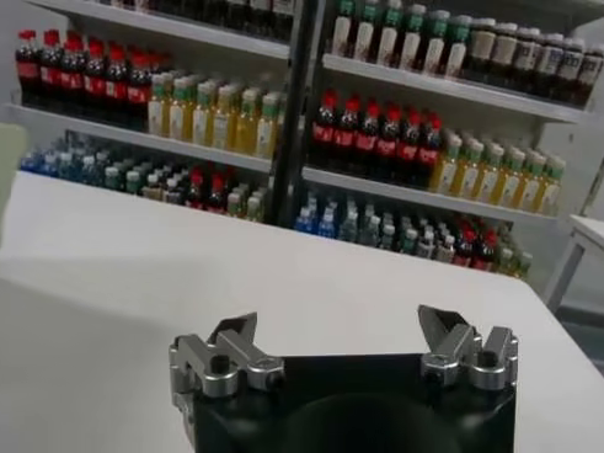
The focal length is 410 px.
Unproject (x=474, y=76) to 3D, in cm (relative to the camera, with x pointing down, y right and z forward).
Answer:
(-48.0, 55.3, 127.4)

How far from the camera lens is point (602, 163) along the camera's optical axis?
1179 millimetres

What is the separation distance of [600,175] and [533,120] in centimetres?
46.2

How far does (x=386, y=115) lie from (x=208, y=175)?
673mm

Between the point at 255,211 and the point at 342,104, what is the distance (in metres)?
0.517

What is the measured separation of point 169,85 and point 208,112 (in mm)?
160

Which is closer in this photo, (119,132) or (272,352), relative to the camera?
(272,352)

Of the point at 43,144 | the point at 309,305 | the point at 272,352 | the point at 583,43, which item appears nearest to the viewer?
the point at 272,352

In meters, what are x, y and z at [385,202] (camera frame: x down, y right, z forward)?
(-0.094, 0.332, 1.597)

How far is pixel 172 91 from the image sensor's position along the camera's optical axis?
1.384 metres

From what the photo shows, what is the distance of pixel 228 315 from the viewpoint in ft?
1.465

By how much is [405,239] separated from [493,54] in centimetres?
65.2

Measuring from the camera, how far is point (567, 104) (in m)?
1.268

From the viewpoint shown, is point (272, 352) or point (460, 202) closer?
point (272, 352)

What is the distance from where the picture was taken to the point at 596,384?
17.33 inches

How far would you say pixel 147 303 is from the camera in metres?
0.441

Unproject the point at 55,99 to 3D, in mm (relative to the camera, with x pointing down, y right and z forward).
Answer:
(-423, -817, 1413)

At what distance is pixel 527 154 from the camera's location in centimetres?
133.0

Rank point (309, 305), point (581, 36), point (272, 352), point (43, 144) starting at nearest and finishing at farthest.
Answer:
point (272, 352), point (309, 305), point (581, 36), point (43, 144)

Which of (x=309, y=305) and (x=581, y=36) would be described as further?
(x=581, y=36)

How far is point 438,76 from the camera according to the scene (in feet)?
4.195

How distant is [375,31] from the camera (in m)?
1.264

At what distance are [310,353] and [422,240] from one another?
109.7 centimetres
